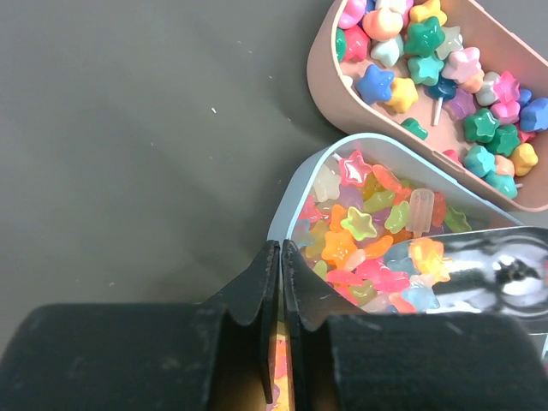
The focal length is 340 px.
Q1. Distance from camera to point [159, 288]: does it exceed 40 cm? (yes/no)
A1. No

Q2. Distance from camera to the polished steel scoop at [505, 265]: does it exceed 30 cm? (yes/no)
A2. No

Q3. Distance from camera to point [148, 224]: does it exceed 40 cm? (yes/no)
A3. No

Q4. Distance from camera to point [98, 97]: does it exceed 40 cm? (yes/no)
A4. No

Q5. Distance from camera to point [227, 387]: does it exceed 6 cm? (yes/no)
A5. No

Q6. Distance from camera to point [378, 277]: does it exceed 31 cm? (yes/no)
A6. No

